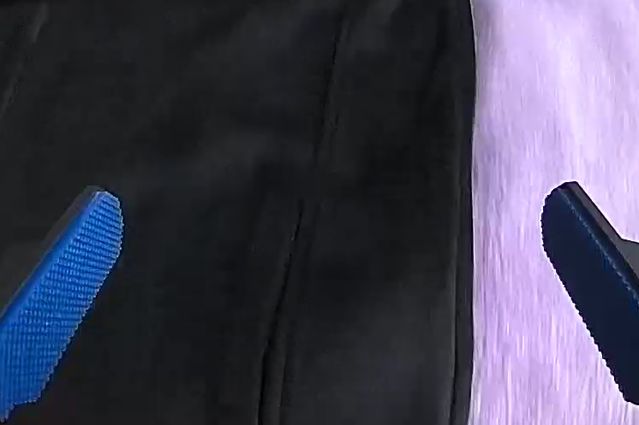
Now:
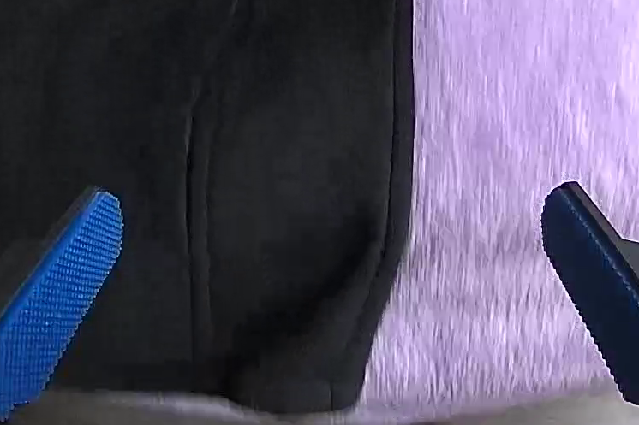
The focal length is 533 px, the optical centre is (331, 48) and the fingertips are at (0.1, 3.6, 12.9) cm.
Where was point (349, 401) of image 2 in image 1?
out of view
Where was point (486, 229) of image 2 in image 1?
out of view
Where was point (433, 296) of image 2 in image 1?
out of view
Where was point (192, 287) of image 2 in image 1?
out of view
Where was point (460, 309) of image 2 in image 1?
out of view
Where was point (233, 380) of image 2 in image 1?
out of view
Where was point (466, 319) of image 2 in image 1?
out of view
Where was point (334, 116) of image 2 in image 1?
[397, 361]
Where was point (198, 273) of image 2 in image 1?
out of view
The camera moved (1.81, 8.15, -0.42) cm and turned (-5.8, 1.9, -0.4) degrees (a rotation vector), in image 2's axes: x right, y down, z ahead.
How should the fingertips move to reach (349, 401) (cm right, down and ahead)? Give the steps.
Same point in image 1: out of view, so can't triangulate
Depth ≈ 16.4 cm
Right of the camera ≈ 0.6 cm
Down from the camera ≈ 13.0 cm
Offset = (right, down, depth) - fingertips = (0.6, 13.0, 16.4) - (0.1, 3.6, 12.9) = (0.5, 9.4, 3.5) cm
Between the fingers? no
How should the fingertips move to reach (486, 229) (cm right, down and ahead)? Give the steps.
Same point in image 1: out of view, so can't triangulate
Depth ≈ 18.1 cm
Right of the camera ≈ 5.6 cm
Down from the camera ≈ 6.6 cm
Offset = (right, down, depth) - fingertips = (5.6, 6.6, 18.1) - (0.1, 3.6, 12.9) = (5.5, 3.0, 5.2) cm
Between the fingers? no
